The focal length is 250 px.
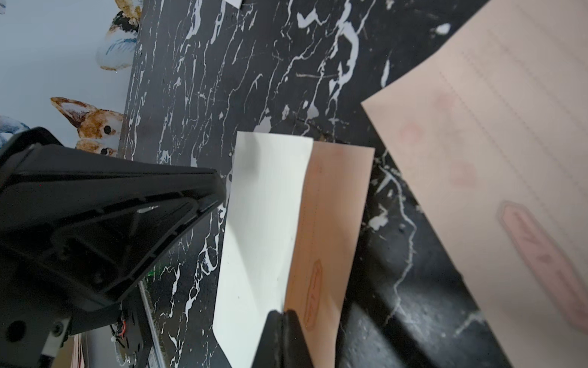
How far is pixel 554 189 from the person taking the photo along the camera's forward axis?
71mm

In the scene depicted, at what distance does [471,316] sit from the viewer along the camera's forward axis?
82mm

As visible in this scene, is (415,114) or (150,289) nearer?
(415,114)

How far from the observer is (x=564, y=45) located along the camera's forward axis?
0.07m

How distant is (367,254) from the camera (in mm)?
107

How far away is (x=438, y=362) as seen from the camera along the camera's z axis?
0.290 ft

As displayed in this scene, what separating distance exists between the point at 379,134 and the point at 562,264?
6.4 cm

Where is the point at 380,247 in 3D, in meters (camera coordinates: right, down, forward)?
(0.035, 0.024, 0.104)

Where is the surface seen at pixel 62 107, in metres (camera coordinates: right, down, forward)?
(-0.430, -0.133, 0.447)

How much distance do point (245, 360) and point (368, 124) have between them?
0.14m

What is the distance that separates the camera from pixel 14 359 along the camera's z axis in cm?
8.6

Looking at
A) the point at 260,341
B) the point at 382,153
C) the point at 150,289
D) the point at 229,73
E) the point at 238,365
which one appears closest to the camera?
the point at 260,341

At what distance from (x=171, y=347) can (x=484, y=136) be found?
291mm

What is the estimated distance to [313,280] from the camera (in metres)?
0.11

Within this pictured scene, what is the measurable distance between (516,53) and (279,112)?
0.10 metres

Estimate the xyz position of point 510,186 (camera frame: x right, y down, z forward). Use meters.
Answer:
(0.064, 0.001, 0.077)

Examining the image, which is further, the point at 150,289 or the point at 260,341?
the point at 150,289

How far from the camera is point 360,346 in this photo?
4.25 inches

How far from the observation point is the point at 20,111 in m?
0.42

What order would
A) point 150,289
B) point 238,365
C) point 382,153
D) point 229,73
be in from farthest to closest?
point 150,289, point 229,73, point 238,365, point 382,153

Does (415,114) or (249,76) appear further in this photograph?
(249,76)

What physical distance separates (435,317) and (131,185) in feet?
0.39

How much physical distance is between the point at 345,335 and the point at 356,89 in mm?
101
